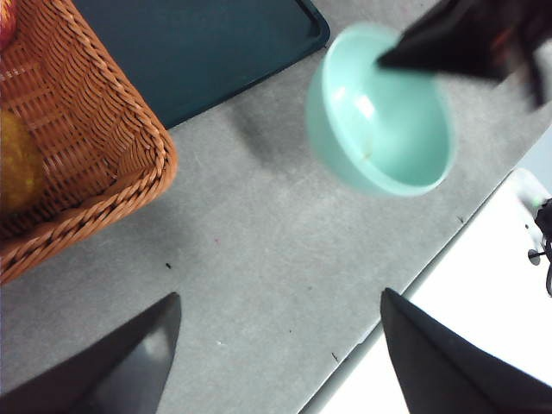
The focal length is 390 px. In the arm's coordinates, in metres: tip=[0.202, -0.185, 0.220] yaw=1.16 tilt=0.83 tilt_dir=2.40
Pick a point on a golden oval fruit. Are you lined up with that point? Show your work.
Golden oval fruit: pixel (13, 165)
Where the gripper would land if lowered vertically: (198, 350)
Offset right in the picture: about -0.127 m
Offset up in the picture: about 0.099 m
Picture right, in the arm's axes = (cos(yaw), sin(yaw)) = (cos(1.16), sin(1.16)) = (0.399, 0.917)
Picture up, in the arm's axes = (-sin(yaw), cos(yaw)) = (-0.917, 0.399)
Move = offset right * picture right + offset up * picture up = -0.127 * (0.399, 0.917) + 0.099 * (-0.917, 0.399) = (-0.141, -0.077) m
Target = tip + move = (0.202, -0.185) + (-0.141, -0.077) = (0.061, -0.262) m
Length of the move = sqrt((-0.141)^2 + (-0.077)^2) = 0.161 m
Lined up (within 0.02 m)? 0.161 >= 0.02, so no
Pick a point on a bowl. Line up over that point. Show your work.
Bowl: pixel (384, 121)
Where the gripper would land if lowered vertically: (198, 350)
Offset right in the picture: about 0.138 m
Offset up in the picture: about 0.189 m
Picture right, in the arm's axes = (cos(yaw), sin(yaw)) = (cos(1.16), sin(1.16)) = (0.399, 0.917)
Picture up, in the arm's axes = (-sin(yaw), cos(yaw)) = (-0.917, 0.399)
Move = offset right * picture right + offset up * picture up = 0.138 * (0.399, 0.917) + 0.189 * (-0.917, 0.399) = (-0.118, 0.202) m
Target = tip + move = (0.202, -0.185) + (-0.118, 0.202) = (0.084, 0.017) m
Length of the move = sqrt((-0.118)^2 + 0.202^2) = 0.234 m
Lined up before the move (within 0.02 m)? 0.234 >= 0.02, so no
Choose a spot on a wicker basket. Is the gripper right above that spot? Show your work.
Wicker basket: pixel (104, 129)
Where the gripper would land if lowered vertically: (198, 350)
Offset right in the picture: about -0.087 m
Offset up in the picture: about 0.151 m
Picture right, in the arm's axes = (cos(yaw), sin(yaw)) = (cos(1.16), sin(1.16)) = (0.399, 0.917)
Picture up, in the arm's axes = (-sin(yaw), cos(yaw)) = (-0.917, 0.399)
Move = offset right * picture right + offset up * picture up = -0.087 * (0.399, 0.917) + 0.151 * (-0.917, 0.399) = (-0.173, -0.020) m
Target = tip + move = (0.202, -0.185) + (-0.173, -0.020) = (0.029, -0.205) m
Length of the move = sqrt((-0.173)^2 + (-0.020)^2) = 0.174 m
Lined up (within 0.02 m)? 0.174 >= 0.02, so no
